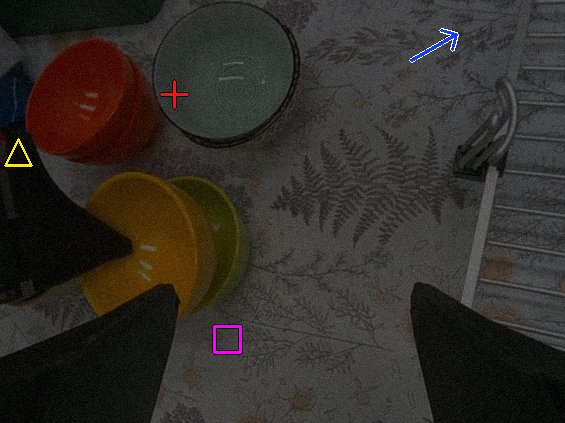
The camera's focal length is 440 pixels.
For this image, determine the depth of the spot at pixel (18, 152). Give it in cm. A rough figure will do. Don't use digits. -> Twenty-six centimetres
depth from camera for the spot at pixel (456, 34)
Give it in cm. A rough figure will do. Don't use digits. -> Thirty-six centimetres
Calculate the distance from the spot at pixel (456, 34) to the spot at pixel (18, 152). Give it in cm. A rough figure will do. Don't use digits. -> Thirty-three centimetres
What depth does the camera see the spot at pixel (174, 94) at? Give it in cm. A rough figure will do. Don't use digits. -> Thirty-six centimetres
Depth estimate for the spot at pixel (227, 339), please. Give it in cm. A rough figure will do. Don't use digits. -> Thirty-seven centimetres
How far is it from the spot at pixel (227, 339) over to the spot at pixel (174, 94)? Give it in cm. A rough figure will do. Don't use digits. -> Twenty centimetres
